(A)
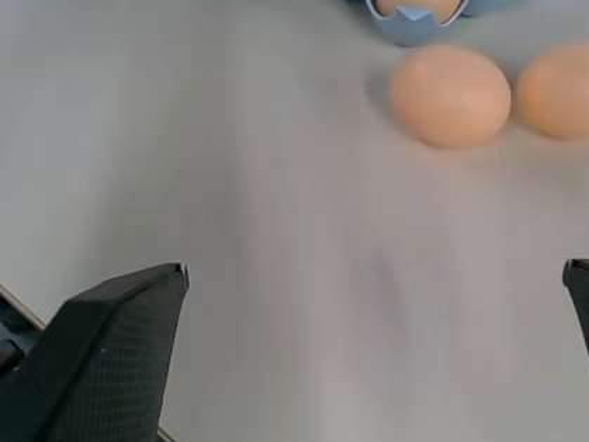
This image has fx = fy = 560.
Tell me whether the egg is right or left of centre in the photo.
right
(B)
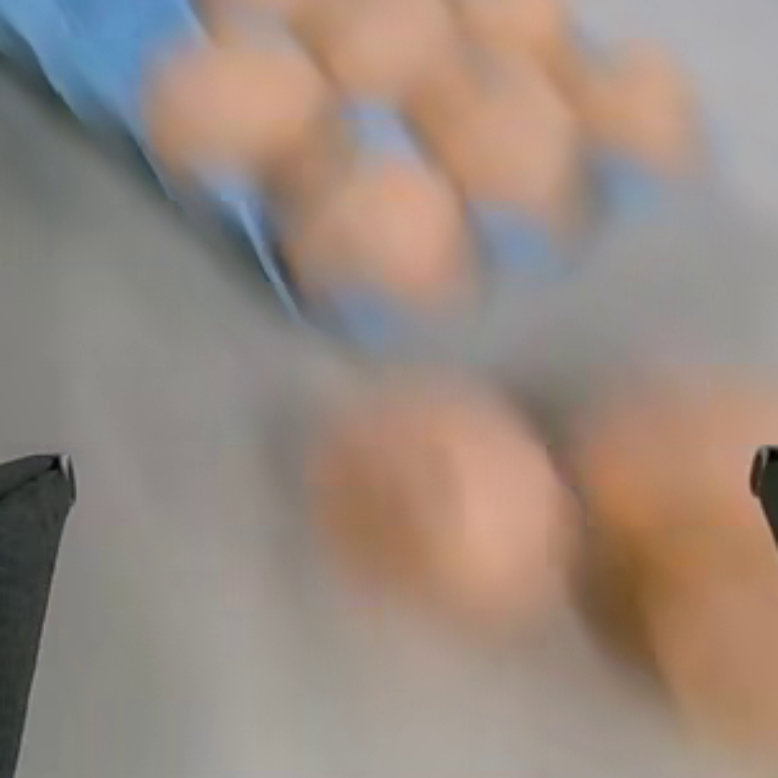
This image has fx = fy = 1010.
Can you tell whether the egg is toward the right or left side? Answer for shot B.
left
